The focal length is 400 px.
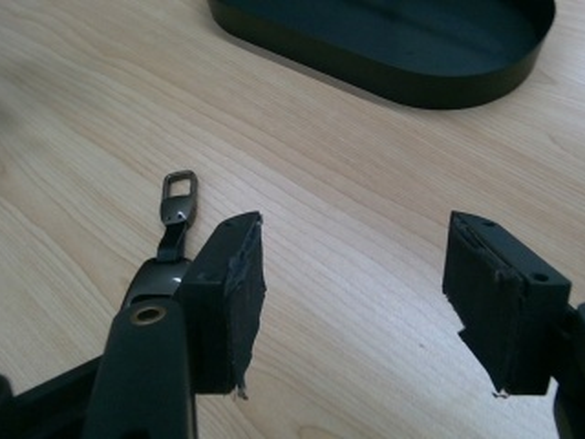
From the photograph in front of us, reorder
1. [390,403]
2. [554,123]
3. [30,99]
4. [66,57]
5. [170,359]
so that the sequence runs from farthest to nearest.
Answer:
[66,57] > [30,99] > [554,123] > [390,403] > [170,359]

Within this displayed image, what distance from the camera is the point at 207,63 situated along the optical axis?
327 mm

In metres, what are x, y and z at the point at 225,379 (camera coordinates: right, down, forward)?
(-0.012, 0.030, 0.075)

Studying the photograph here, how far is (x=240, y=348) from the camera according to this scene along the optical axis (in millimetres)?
77

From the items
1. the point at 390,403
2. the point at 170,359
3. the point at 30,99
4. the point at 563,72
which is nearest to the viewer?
the point at 170,359

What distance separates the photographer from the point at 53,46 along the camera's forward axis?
14.44 inches

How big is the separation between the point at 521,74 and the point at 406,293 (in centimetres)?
17.5

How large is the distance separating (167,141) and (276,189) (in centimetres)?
9.3

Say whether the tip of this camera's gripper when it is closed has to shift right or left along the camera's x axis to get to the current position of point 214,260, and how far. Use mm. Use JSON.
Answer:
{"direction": "left", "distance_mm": 32}

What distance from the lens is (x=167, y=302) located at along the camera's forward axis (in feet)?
0.234

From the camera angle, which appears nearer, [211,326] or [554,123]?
[211,326]

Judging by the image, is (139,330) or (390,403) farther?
(390,403)

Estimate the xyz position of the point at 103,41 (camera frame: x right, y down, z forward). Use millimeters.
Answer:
(-166, -157, 361)

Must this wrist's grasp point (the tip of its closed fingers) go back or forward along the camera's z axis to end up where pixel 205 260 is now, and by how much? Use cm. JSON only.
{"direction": "back", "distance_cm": 3.2}

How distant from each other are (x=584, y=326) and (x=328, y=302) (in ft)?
0.514

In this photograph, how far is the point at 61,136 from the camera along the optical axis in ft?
1.006

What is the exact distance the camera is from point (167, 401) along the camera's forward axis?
0.170ft

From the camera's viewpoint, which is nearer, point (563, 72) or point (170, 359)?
point (170, 359)

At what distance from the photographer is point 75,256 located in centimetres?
25.1

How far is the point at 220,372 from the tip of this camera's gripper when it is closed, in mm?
53

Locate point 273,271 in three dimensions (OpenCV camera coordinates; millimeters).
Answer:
(-10, 29, 227)

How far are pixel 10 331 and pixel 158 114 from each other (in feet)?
0.553

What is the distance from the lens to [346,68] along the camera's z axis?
28.2cm

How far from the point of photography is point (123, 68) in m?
0.337

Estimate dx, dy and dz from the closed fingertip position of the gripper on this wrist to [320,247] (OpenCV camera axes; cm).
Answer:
(0.0, 1.0, 11.8)

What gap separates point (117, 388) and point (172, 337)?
0.036 ft

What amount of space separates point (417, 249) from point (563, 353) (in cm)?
15.6
